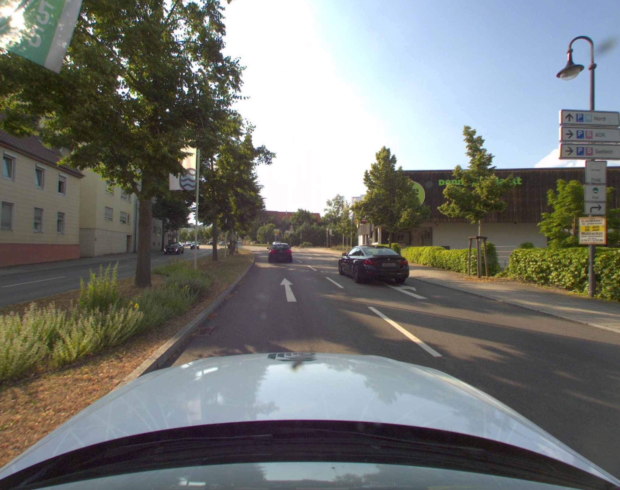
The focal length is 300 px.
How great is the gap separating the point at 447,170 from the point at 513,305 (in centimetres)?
2765

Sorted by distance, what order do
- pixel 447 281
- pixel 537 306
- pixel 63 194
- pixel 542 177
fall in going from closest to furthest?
pixel 537 306 < pixel 447 281 < pixel 63 194 < pixel 542 177

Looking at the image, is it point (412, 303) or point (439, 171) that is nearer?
point (412, 303)

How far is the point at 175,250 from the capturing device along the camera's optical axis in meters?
35.2

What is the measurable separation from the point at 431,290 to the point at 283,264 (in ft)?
41.8

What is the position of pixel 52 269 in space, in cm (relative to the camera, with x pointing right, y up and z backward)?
(-1544, -144, -1649)

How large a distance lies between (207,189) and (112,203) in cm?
1757

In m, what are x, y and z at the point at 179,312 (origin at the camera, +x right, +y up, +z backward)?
(-2.68, -1.35, -5.84)

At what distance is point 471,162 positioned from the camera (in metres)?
11.7

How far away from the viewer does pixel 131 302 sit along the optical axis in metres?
4.81

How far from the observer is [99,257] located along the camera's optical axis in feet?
87.7

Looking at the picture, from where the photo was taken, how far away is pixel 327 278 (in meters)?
12.4

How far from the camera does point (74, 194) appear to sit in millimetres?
22401

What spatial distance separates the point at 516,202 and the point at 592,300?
91.4 ft

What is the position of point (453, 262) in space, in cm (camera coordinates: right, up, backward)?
(669, -80, -1449)

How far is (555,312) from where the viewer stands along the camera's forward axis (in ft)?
21.6

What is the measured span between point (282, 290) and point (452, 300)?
186 inches

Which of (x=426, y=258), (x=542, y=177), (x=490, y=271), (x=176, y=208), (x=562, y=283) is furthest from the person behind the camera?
(x=176, y=208)

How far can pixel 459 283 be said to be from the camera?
10.8 metres

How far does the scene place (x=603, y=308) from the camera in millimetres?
6953

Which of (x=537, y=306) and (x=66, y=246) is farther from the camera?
(x=66, y=246)

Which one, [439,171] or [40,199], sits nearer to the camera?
[40,199]

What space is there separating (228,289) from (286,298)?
6.37ft
